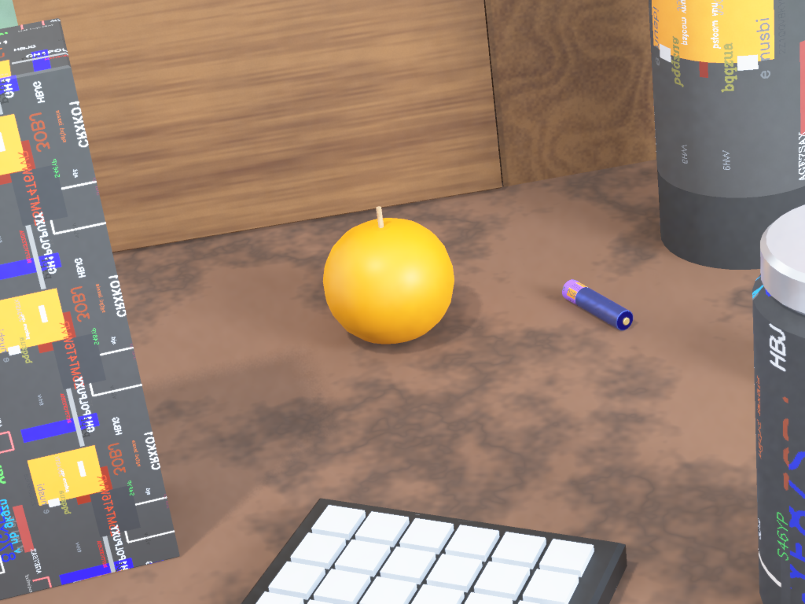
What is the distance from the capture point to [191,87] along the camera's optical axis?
0.911 m

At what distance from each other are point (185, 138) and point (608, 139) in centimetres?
24.0

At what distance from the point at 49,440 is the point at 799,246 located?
0.293m

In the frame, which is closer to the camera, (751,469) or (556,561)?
(556,561)

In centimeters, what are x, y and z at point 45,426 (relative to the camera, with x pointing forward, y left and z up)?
(64.9, 13.7, -4.8)

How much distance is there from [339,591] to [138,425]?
0.338ft

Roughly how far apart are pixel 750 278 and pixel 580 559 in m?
0.259

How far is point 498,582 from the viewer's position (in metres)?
0.624

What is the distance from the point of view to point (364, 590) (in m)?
0.633

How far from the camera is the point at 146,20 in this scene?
891mm

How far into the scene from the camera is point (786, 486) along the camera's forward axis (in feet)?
1.865

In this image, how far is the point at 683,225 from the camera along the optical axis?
0.856m

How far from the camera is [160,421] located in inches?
30.94

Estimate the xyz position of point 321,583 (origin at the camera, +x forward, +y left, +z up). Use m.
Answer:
(0.636, 0.031, -0.106)

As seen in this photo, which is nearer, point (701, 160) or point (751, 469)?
point (751, 469)

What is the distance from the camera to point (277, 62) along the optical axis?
911 mm

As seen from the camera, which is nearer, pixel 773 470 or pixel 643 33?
pixel 773 470
